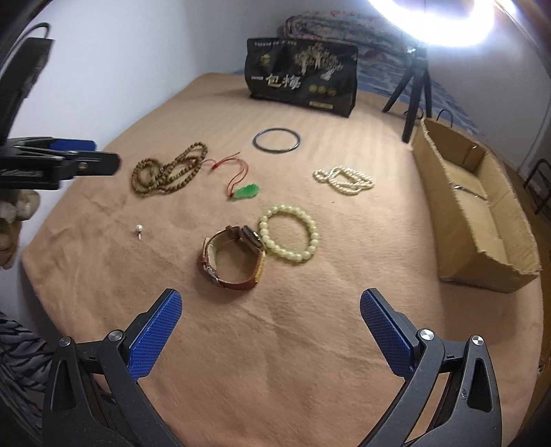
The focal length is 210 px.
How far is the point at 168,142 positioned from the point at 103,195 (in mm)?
148

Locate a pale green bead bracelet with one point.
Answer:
(289, 237)

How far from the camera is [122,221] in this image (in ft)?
0.757

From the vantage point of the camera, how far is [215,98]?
16.94 inches

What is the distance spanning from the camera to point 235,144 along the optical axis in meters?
0.302

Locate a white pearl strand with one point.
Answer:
(344,180)

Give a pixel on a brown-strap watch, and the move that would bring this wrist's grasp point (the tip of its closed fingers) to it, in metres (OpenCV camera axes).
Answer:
(234,256), offset (-0.036, -0.010, 0.068)

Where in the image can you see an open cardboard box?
[475, 206]

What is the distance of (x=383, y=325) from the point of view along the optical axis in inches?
3.11

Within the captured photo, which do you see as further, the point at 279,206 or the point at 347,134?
the point at 347,134

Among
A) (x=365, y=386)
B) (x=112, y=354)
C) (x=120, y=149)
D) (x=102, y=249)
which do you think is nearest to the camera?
(x=112, y=354)

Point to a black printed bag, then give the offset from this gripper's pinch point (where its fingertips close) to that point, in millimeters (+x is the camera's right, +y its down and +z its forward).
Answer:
[301,74], offset (58, -339, 202)

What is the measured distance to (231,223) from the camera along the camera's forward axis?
21.9 cm

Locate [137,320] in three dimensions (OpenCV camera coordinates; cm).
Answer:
(-5.8, 4.0, 7.2)

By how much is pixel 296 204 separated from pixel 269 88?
12.30 inches

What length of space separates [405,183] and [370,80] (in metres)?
0.627

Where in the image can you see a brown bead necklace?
(169, 170)

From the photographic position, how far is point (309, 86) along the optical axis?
0.340 meters

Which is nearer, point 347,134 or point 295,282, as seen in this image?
point 295,282

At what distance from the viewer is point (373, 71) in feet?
2.302

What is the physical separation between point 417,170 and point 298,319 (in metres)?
0.277

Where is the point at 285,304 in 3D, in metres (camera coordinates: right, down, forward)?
(0.012, 0.063, 0.169)

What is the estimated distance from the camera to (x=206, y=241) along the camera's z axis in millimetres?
193
